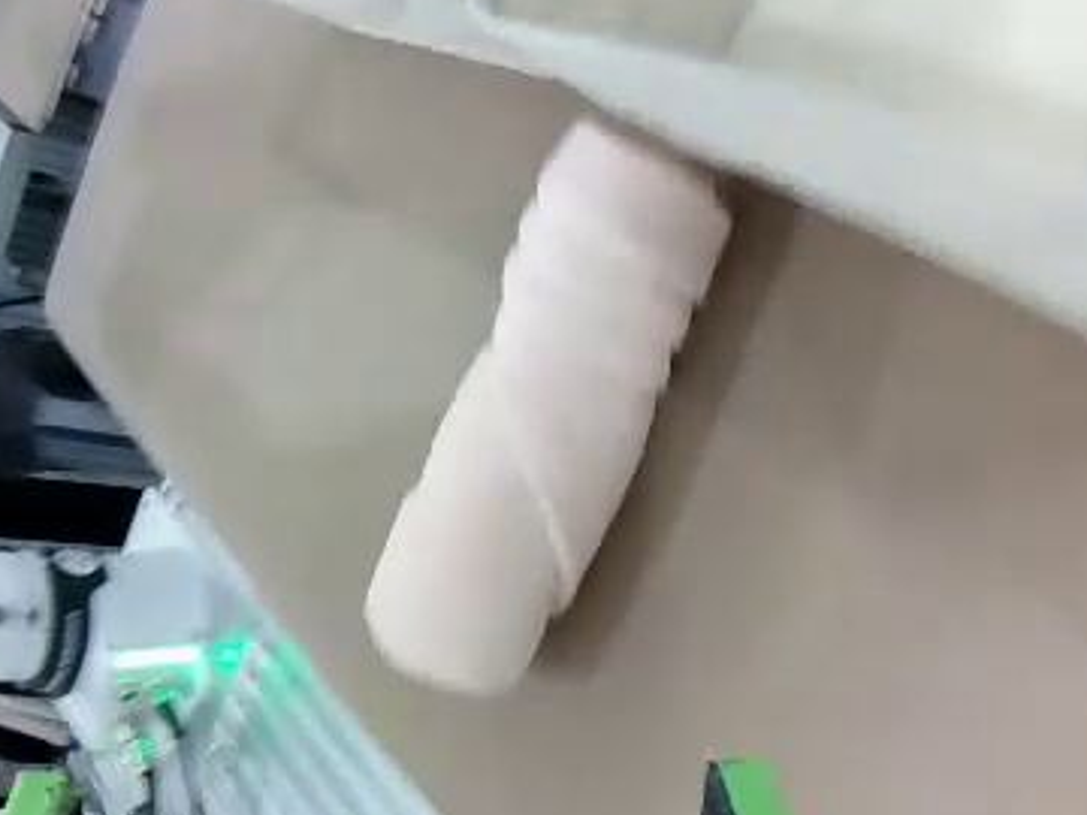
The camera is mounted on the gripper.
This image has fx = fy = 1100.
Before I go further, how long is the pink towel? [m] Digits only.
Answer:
0.209
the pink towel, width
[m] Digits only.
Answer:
0.071
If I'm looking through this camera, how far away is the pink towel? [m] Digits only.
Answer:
0.380
